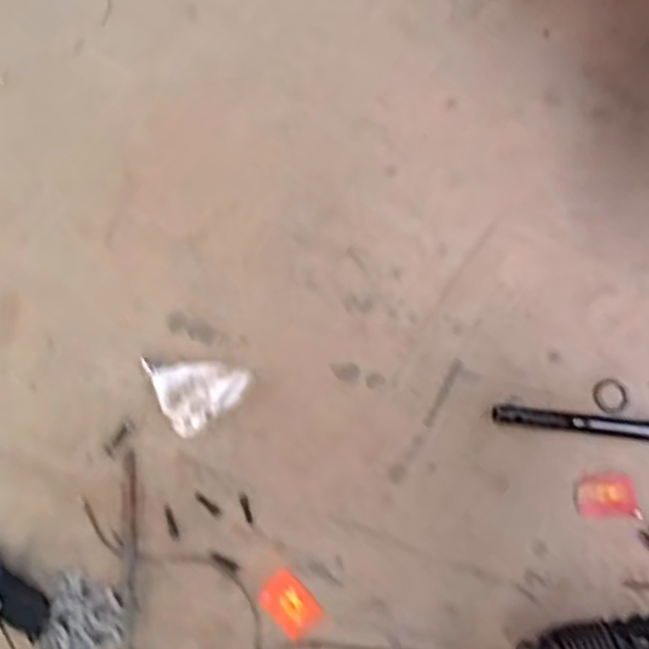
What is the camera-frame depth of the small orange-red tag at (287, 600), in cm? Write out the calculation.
Edges: (268, 579), (313, 630)
Physical size parallel to the image plane ≈ 8.2 cm
Size in the image = √((313 − 268)² + (630 − 579)²) = 68 px
Focal length ≈ 670 px
Depth = focal length × physical size ÷ size in the image = 670 × 8.2 ÷ 68 = 80.8 cm
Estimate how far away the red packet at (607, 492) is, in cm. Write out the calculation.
Edges: (573, 495), (637, 495)
Physical size parallel to the image plane ≈ 8.0 cm
Size in the image = 637 − 573 = 64 px
Depth = focal length × physical size ÷ size in the image = 670 × 8.0 ÷ 64 = 83.8 cm
